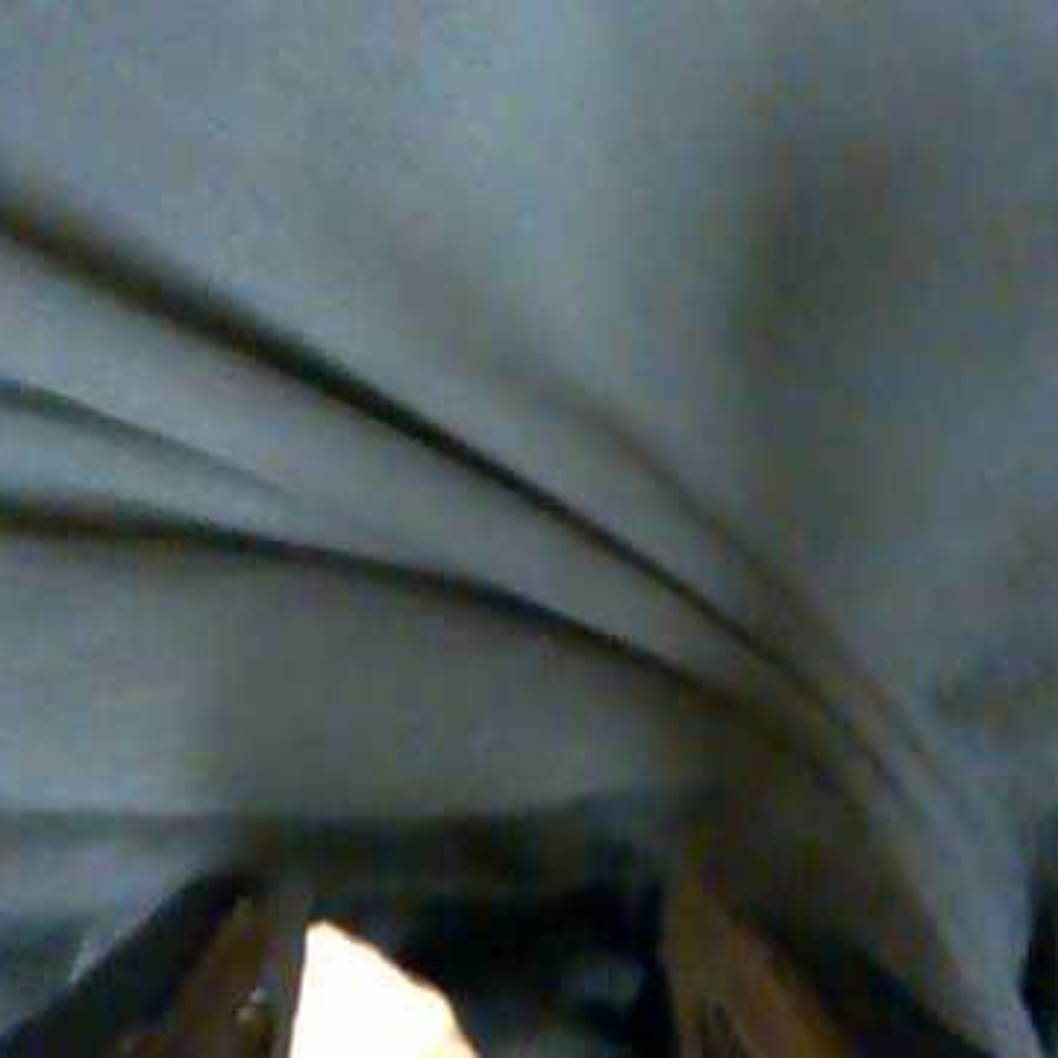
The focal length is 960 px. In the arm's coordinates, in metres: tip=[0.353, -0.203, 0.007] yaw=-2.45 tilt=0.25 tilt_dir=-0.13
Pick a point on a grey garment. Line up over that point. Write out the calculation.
Grey garment: pixel (383, 415)
Where the gripper would land: (480, 874)
Offset right in the image ≈ -0.011 m
Offset up in the image ≈ 0.045 m
Image right, in the arm's axes = (cos(yaw), sin(yaw)) = (cos(-2.45), sin(-2.45)) = (-0.770, -0.638)
Image up, in the arm's axes = (-sin(yaw), cos(yaw)) = (0.638, -0.770)
Move = offset right · image right + offset up · image up = -0.011 · (-0.770, -0.638) + 0.045 · (0.638, -0.770) = (0.037, -0.028) m
New position = tip + move = (0.353, -0.203) + (0.037, -0.028) = (0.390, -0.231) m
Distance to move = √(0.037² + (-0.028)²) = 0.046 m
Lined up already (within 0.02 m)? 0.046 ≥ 0.02, so no
